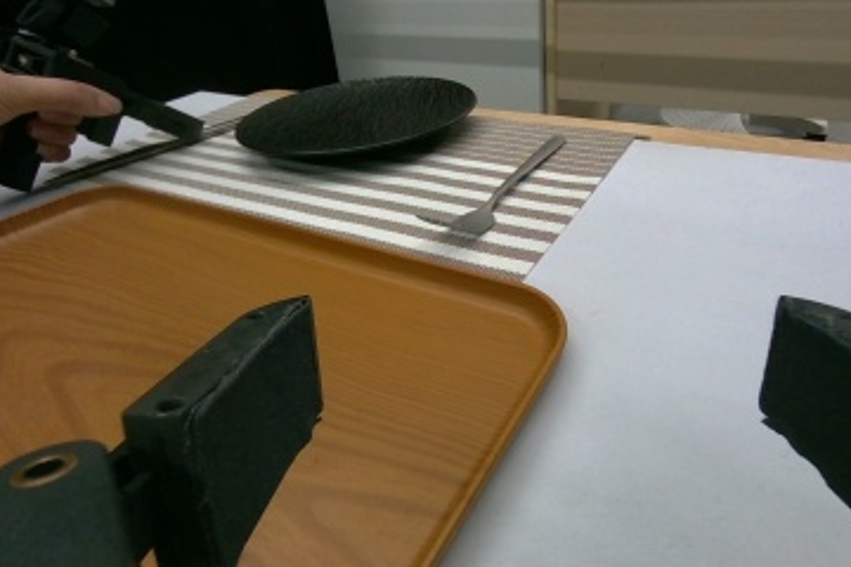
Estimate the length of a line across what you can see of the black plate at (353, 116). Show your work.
True span ≈ 20.3 cm
Opposite edges: (237, 137), (475, 97)
Span in the image = √((475 − 237)² + (137 − 97)²) = 241 px
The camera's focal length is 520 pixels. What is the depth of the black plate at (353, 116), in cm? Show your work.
Depth = focal length × true span / span in the image = 520 × 20.3 / 241 = 43.8 cm
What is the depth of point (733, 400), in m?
0.19
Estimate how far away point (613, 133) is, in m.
0.42
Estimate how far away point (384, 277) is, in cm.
26.9
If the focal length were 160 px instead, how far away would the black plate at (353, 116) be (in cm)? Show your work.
Depth = focal length × true span / span in the image = 160 × 20.3 / 241 = 13.5 cm
